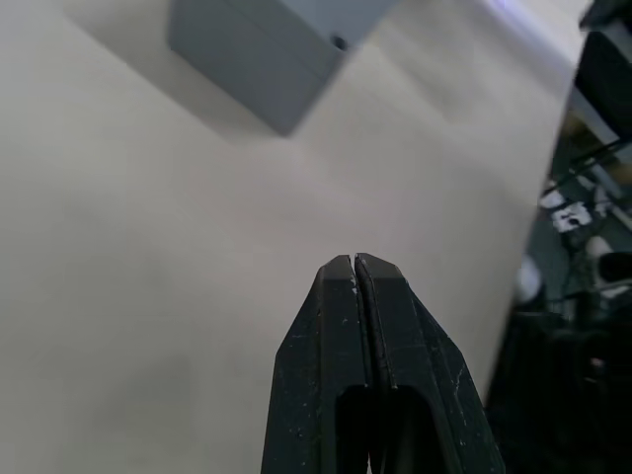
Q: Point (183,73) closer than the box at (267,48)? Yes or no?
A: no
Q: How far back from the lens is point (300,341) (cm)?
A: 6.7 cm
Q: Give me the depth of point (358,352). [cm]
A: 6.2 cm
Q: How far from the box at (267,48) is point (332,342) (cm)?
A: 13.8 cm
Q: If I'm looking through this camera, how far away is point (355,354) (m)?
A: 0.062 m
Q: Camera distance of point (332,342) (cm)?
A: 6.4 cm
